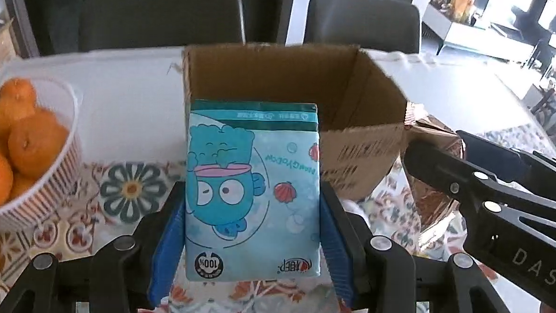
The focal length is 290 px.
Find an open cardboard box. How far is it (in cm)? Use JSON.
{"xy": [350, 158], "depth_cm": 27.9}
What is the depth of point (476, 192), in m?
0.087
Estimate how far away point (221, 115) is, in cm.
11.2
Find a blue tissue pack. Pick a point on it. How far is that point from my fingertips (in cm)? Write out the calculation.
Where the fingertips would meet: pixel (251, 190), depth ≈ 13.1 cm
Blue tissue pack: pixel (253, 191), depth ≈ 10.4 cm
Ahead = object depth - fingertip depth = 10.4 - 13.1 = -2.7 cm
Right of the fingertips ≈ 0.1 cm
Down from the fingertips ≈ -0.7 cm
Straight-line distance = √(ahead² + right² + down²) = √((-2.7)² + 0.1² + (-0.7)²) = 2.8 cm
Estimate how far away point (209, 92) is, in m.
0.370
